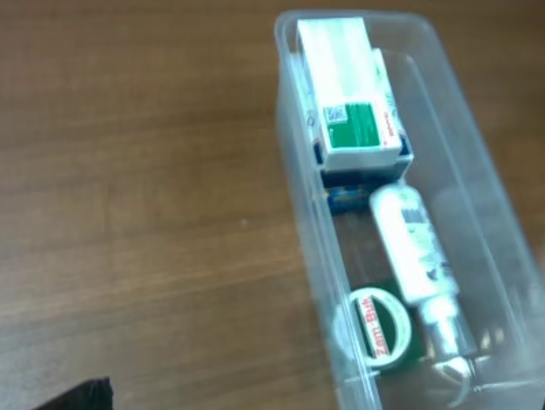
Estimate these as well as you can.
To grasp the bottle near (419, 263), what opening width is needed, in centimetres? 4 cm
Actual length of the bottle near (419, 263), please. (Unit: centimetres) 14 cm
